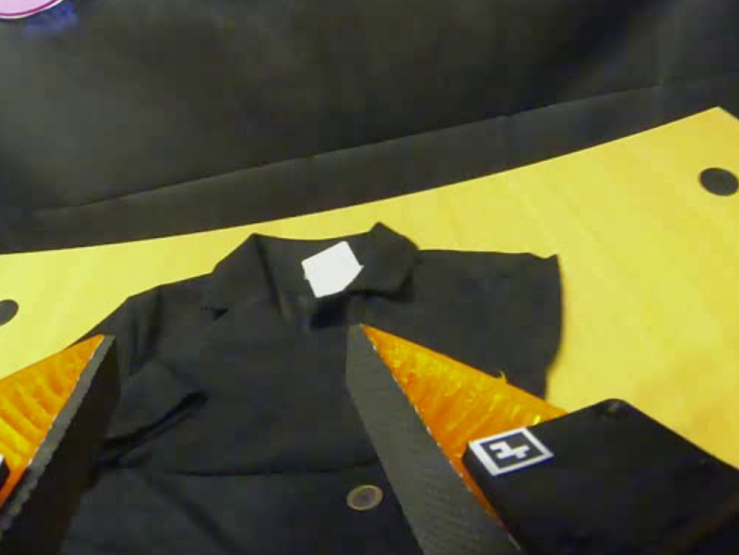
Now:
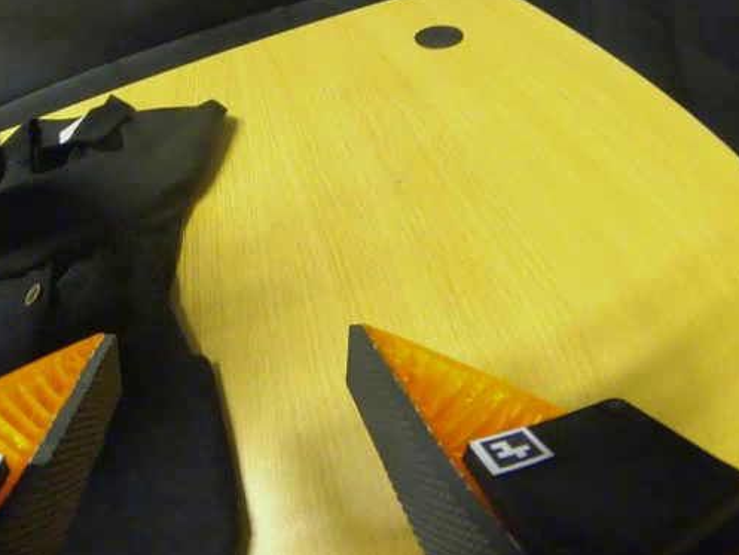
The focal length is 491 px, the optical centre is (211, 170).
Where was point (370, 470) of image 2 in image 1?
out of view
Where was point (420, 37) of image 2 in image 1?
[703, 181]
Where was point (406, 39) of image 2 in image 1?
[691, 182]
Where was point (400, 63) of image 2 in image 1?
[700, 213]
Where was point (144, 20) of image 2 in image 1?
[369, 113]
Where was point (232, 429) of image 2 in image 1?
out of view
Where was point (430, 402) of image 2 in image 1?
on the gripper
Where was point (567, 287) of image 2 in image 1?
out of view
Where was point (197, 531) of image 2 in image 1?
out of view
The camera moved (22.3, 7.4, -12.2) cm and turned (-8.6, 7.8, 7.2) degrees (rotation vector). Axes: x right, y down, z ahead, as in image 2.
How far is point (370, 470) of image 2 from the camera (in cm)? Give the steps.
Match in image 1: out of view, so can't triangulate
Depth by eye: about 18.8 cm
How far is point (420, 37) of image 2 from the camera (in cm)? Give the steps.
Match in image 1: (703, 181)
Lens distortion: too large to triangulate
Depth by eye: about 49.7 cm
